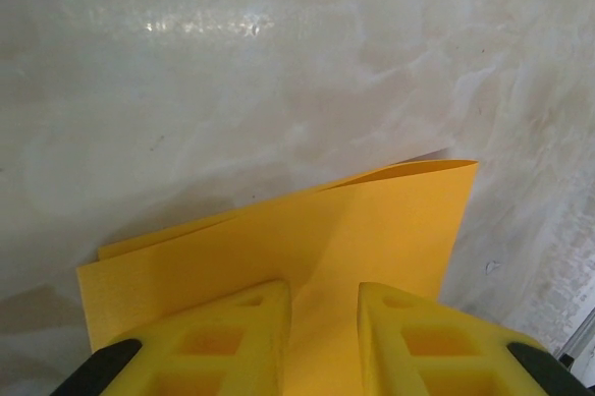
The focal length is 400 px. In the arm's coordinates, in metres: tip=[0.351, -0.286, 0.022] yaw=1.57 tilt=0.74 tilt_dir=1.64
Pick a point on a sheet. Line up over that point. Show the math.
Sheet: at (386, 213)
Spot straight below the gripper: (309, 290)
Gap right in the picture ≈ 0.026 m
Gap up in the picture ≈ 0.012 m
Picture right, in the arm's axes = (cos(yaw), sin(yaw)) = (cos(1.57), sin(1.57)) = (0.001, 1.000)
Picture up, in the arm's axes = (-sin(yaw), cos(yaw)) = (-1.000, 0.001)
Move = gap right × picture right + gap up × picture up = 0.026 × (0.001, 1.000) + 0.012 × (-1.000, 0.001) = (-0.012, 0.026) m
New position = tip + move = (0.351, -0.286) + (-0.012, 0.026) = (0.339, -0.260) m
Length of the move = √((-0.012)² + 0.026²) = 0.029 m
Lined up to begin with (within 0.02 m)? 0.029 ≥ 0.02, so no
